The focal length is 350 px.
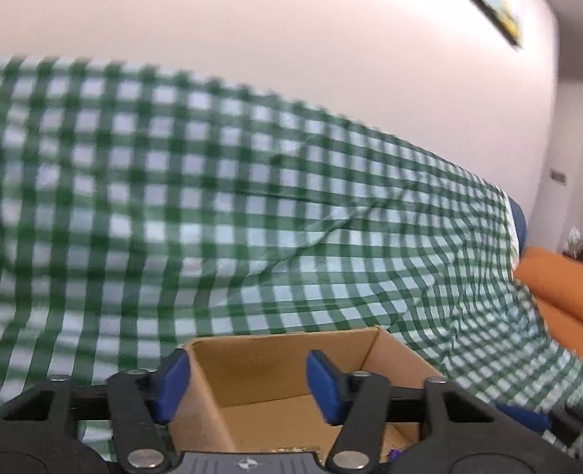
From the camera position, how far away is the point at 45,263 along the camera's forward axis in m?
0.42

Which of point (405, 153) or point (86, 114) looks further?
point (405, 153)

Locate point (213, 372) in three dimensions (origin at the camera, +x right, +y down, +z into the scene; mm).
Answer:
(-82, 146, 348)

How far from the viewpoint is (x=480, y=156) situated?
1258 mm

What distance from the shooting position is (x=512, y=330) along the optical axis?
36.54 inches

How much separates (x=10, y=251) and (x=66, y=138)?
0.635ft

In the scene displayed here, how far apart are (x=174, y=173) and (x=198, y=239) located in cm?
11.7

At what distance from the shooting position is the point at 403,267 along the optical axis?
0.79m

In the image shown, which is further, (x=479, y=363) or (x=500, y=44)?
(x=500, y=44)

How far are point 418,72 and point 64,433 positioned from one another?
118.3 centimetres

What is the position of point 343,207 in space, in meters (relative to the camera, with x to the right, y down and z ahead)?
(0.108, -0.063, 0.725)

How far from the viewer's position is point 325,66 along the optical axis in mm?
817

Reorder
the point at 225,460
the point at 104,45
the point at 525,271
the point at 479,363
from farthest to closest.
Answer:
the point at 525,271, the point at 479,363, the point at 104,45, the point at 225,460

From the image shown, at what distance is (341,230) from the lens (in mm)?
729

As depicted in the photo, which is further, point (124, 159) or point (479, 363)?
point (479, 363)

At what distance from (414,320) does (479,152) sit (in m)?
0.85

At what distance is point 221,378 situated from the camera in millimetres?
356

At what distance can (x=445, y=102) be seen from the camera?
3.524 feet

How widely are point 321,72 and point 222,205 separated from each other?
18.52 inches

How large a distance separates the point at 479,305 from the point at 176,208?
3.210 ft

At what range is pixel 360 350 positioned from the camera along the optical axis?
1.506 ft

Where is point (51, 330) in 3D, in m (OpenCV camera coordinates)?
(-0.357, 0.133, 0.418)

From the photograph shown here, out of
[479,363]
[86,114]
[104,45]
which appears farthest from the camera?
[479,363]
